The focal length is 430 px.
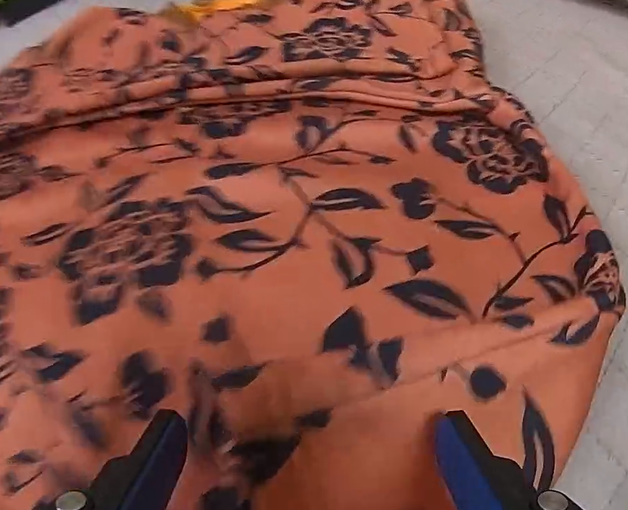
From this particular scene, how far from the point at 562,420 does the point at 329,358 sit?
3.37 inches

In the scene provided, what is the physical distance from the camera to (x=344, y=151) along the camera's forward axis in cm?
22.9

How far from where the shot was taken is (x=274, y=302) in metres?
0.169

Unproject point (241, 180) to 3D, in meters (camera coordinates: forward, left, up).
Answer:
(0.204, 0.035, 0.036)

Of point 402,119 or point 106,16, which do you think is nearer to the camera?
point 402,119

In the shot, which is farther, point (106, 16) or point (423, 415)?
point (106, 16)

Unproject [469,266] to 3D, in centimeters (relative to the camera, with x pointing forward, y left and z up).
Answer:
(17.5, -6.6, -0.4)

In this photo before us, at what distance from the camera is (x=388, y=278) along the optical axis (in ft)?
0.566

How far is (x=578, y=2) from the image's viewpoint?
0.420m

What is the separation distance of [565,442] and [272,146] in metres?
0.199

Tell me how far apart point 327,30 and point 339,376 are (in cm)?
26.0

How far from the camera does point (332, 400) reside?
0.141 m

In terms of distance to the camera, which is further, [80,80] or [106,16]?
[106,16]

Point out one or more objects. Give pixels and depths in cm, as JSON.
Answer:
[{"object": "garment", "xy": [230, 240], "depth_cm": 18.9}]

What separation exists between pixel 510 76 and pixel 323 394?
28.6 centimetres

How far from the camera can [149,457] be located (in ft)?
0.277

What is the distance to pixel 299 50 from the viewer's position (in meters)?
0.275

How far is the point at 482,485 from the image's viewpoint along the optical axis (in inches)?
3.08
